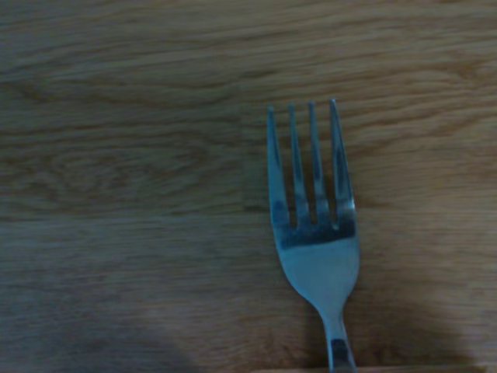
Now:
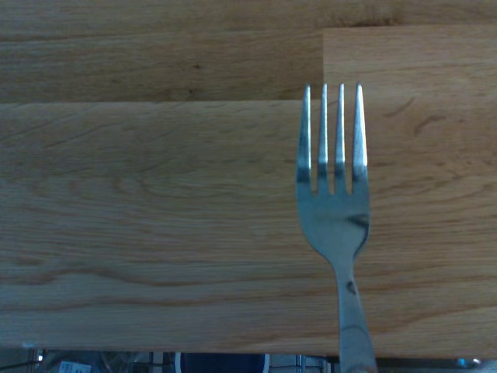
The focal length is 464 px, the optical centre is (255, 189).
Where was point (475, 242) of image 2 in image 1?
out of view
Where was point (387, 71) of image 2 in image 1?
out of view
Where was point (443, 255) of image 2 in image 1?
out of view
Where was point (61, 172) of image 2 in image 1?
out of view
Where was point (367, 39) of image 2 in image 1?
out of view
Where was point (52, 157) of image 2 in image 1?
out of view
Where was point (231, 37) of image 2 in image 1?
out of view
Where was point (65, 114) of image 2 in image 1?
out of view
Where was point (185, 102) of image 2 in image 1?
out of view
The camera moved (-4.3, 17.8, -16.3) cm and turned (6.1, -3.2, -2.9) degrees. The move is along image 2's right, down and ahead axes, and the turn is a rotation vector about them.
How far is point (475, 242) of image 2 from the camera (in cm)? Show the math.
Match in image 1: out of view, so can't triangulate
Estimated depth ~ 26.0 cm
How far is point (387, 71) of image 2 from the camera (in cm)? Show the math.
Match in image 1: out of view, so can't triangulate
Estimated depth ~ 29.3 cm
